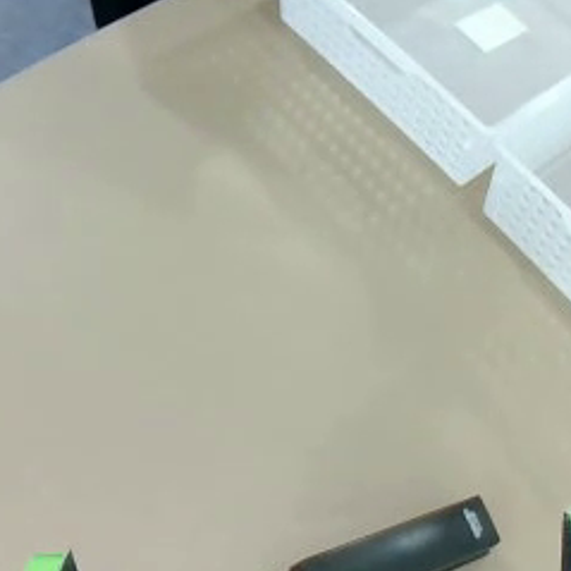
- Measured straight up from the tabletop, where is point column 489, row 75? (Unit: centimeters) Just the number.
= 0.0
